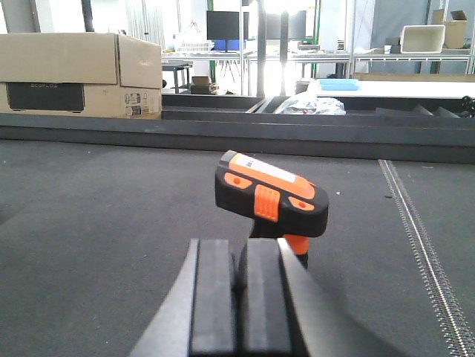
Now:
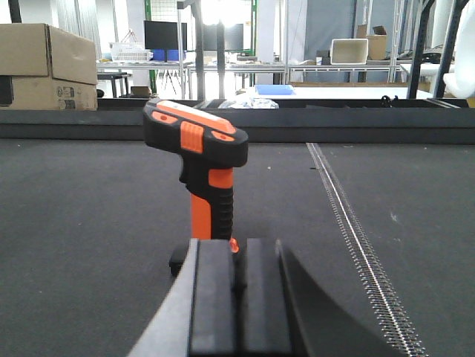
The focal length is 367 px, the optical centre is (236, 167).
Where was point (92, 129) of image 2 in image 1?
[157, 137]
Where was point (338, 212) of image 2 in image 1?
[422, 262]
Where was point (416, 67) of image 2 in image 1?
out of view
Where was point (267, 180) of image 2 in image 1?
[337, 210]
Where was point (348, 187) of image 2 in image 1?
[431, 226]
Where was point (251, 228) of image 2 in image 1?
[322, 277]
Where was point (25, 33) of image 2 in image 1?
[96, 43]
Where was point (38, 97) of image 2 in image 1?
[108, 105]
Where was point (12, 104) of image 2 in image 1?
[83, 111]
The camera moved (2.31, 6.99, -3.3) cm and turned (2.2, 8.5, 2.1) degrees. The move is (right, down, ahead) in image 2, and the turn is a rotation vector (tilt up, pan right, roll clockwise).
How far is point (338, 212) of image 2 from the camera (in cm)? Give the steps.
Match in image 1: (422, 262)
Lens distortion: small
Corrected for the turn = (422, 262) rotated by (-2.2, -8.5, -2.1) degrees = (363, 265)
Shift in y = 265 - 212 = 53 px
Pixels from centre = 265 - 167 = 98 px
Depth = (focal length * move down - pixels from centre * move ahead) / shift = (367 * 6.99 - 98 * (-3.3)) / 53 = (2565.33 - (-323.4)) / 53 = 2888.73 / 53 = 54.5 cm
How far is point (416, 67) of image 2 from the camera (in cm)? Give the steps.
Match in image 1: out of view, so can't triangulate
Estimated depth ≈ 195.0 cm
